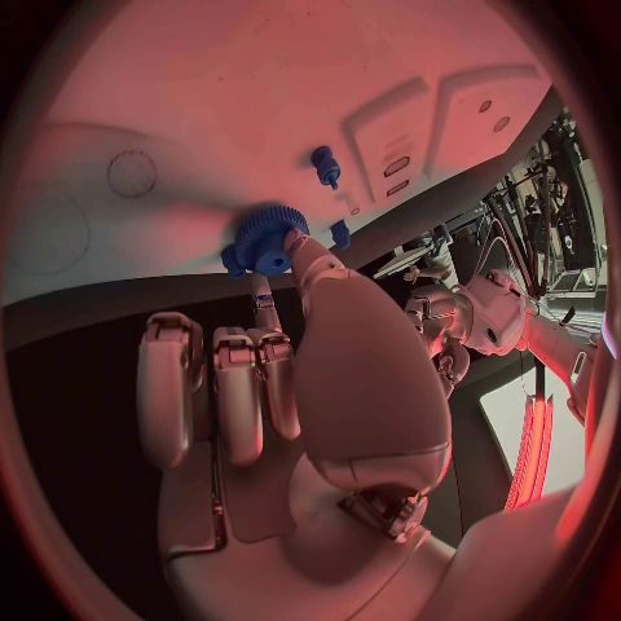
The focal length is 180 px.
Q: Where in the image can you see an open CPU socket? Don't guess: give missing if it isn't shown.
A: missing
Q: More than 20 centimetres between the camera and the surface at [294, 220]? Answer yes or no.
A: No.
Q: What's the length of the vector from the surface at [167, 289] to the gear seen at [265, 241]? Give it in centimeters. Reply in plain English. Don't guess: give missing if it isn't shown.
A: They're about 13.3 centimetres apart.
